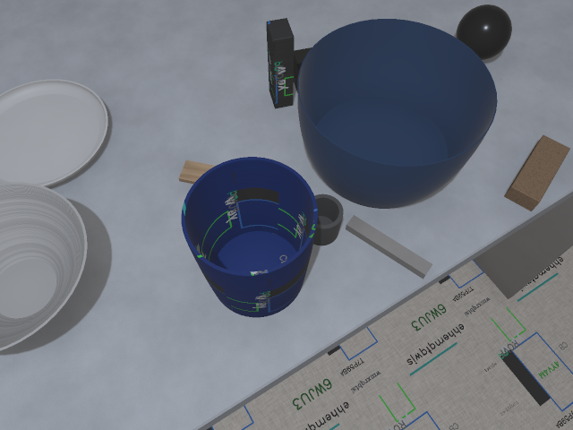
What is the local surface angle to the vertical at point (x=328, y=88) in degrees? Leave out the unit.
14

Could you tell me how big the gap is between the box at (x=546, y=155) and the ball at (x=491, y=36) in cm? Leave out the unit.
12.8

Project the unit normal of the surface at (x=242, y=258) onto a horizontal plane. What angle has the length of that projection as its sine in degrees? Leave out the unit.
0

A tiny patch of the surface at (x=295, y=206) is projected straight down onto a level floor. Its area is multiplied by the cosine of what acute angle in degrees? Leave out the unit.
87

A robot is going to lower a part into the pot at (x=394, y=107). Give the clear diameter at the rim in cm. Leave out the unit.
19.2

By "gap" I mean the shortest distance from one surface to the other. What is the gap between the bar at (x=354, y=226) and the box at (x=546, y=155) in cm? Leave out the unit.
12.8

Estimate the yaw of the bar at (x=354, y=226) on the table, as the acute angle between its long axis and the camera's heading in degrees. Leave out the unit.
53

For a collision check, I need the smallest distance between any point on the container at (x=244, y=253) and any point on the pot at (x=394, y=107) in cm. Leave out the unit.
5.4

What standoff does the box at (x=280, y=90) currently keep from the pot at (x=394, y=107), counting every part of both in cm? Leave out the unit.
2.5

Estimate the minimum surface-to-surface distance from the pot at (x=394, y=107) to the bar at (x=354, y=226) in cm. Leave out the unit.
1.5

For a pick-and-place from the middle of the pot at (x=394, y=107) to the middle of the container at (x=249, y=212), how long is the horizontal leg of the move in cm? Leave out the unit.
20.6

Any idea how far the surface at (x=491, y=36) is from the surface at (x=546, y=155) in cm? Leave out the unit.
16.5

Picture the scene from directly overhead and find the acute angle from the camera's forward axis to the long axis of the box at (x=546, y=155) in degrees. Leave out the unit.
37

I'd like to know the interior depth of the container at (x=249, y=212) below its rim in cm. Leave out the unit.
12.0

